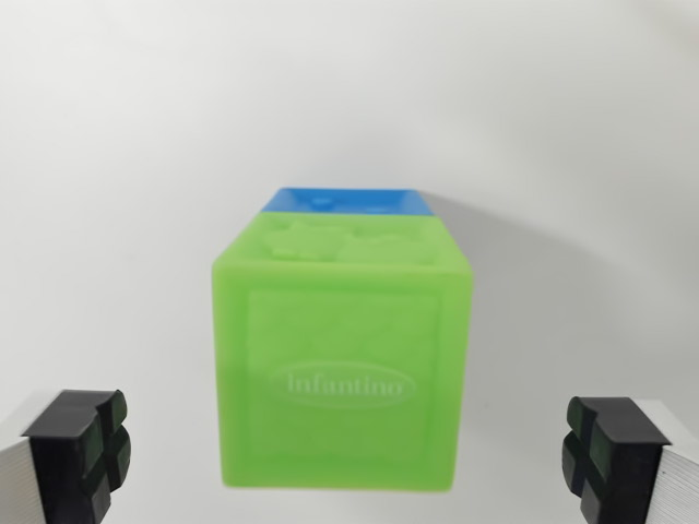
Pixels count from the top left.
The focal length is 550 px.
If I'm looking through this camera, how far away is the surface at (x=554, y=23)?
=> 19.7 cm
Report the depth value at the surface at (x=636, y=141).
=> 20.8 cm
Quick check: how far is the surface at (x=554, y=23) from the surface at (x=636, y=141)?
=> 5.4 cm
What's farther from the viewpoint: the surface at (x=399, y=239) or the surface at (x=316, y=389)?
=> The surface at (x=399, y=239)
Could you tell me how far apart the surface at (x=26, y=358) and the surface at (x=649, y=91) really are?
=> 26.7 cm
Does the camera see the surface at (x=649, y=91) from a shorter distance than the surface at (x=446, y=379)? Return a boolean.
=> False
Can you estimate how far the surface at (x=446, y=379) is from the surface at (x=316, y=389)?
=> 2.8 cm
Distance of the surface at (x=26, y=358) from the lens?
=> 23.3 cm
